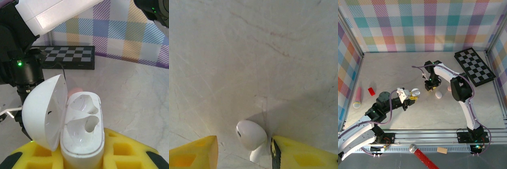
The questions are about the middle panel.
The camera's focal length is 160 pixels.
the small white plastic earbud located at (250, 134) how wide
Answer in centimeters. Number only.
1.4
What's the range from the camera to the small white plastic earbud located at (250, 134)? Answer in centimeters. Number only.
8.6
